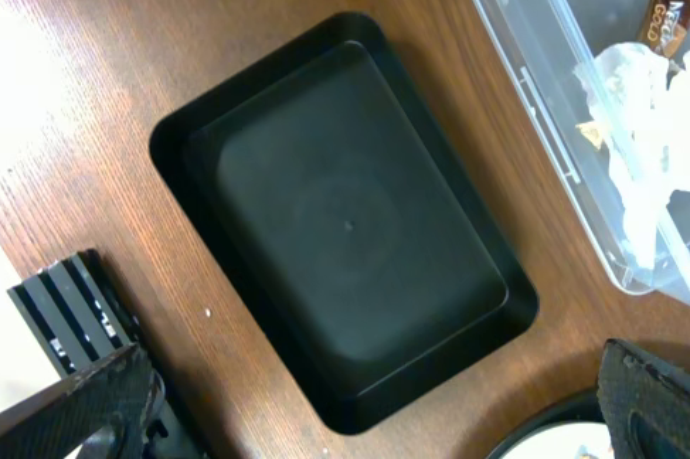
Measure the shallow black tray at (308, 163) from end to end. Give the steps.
Real span ≈ 28.0 cm
Edges: (249, 68), (441, 381)
Span in the image = sqrt((441 - 249)^2 + (381 - 68)^2) = 367 px
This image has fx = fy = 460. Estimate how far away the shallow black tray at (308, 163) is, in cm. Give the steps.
Depth = focal length * real span / span in the image = 460 * 28.0 / 367 = 35.1 cm
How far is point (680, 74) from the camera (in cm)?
34.5
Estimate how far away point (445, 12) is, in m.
0.367
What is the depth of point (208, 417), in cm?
37.3
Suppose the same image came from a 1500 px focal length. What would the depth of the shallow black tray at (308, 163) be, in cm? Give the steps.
Depth = focal length * real span / span in the image = 1500 * 28.0 / 367 = 114.4 cm
